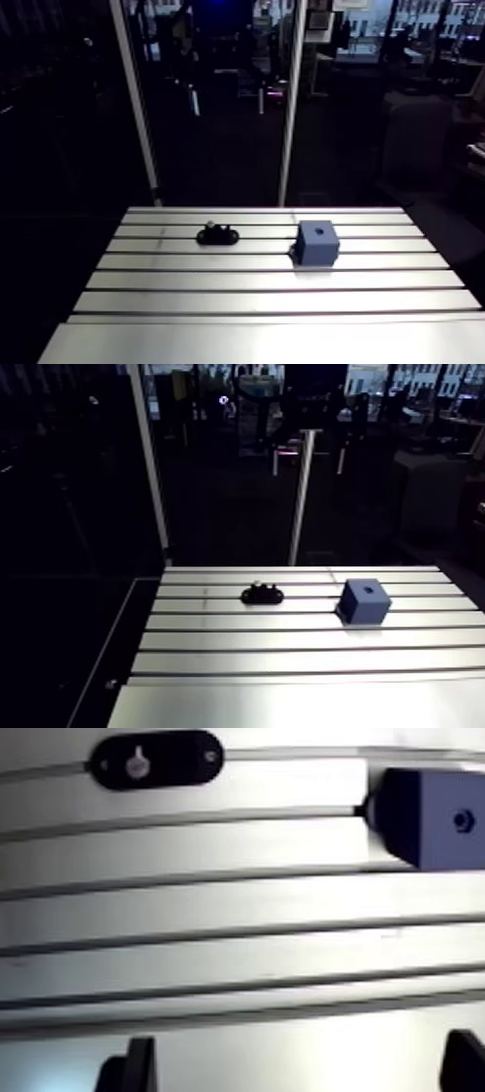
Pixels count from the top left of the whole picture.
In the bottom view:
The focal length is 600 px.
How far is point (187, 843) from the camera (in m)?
0.478
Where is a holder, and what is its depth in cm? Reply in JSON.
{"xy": [154, 761], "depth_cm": 44.0}
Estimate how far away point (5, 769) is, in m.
0.446
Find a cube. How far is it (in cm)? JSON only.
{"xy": [445, 818], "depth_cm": 40.9}
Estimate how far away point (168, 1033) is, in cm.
52.6
